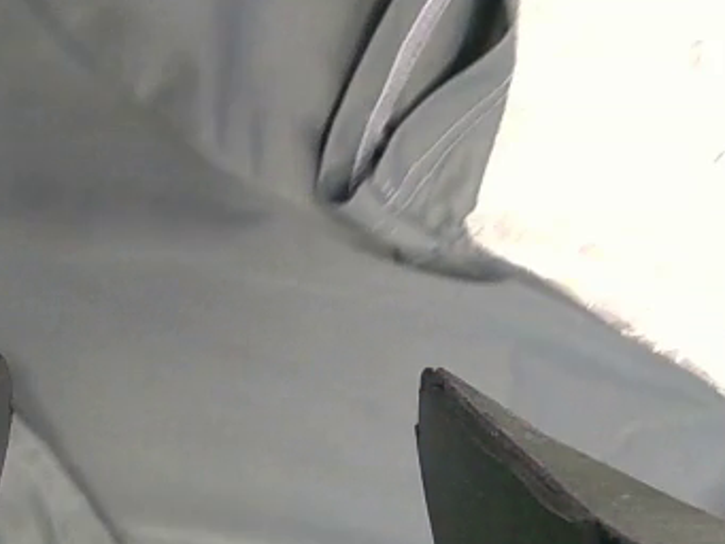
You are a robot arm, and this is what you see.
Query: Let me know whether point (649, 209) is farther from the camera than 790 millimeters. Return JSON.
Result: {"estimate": false}
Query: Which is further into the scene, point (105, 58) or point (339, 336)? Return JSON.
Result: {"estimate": "point (339, 336)"}
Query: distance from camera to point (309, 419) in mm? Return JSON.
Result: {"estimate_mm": 309}
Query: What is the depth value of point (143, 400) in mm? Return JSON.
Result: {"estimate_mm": 266}
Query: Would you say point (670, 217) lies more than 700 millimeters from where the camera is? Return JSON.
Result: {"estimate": false}
